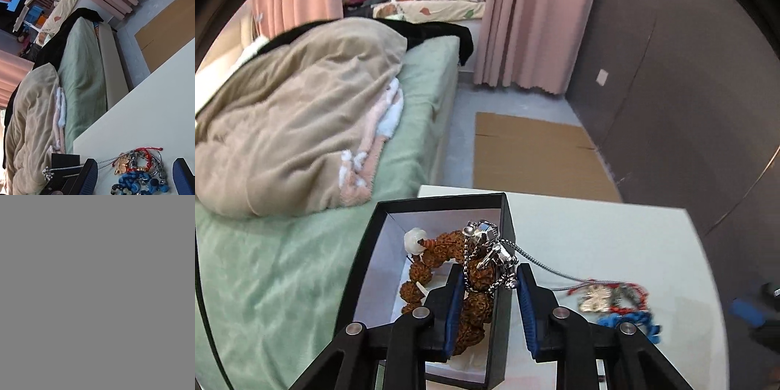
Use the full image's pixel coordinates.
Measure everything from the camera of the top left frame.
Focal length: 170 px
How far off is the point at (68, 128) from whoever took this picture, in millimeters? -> 544
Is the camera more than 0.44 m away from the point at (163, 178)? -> Nope
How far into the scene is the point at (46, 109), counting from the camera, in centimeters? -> 67.3
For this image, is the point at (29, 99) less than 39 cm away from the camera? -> Nope
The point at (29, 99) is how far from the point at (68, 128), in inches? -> 12.6
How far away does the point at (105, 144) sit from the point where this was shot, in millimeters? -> 327
